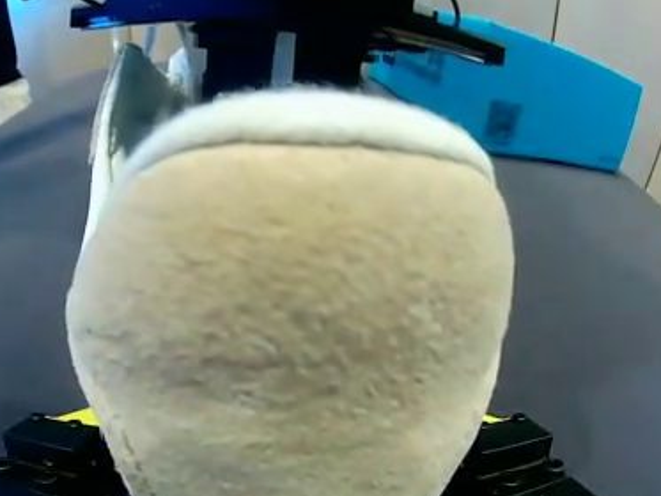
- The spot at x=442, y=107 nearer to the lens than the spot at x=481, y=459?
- no
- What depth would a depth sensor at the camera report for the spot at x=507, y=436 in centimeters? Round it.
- about 7cm
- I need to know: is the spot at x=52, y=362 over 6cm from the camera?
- yes
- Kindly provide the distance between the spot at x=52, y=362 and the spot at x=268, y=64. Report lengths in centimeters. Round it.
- about 15cm
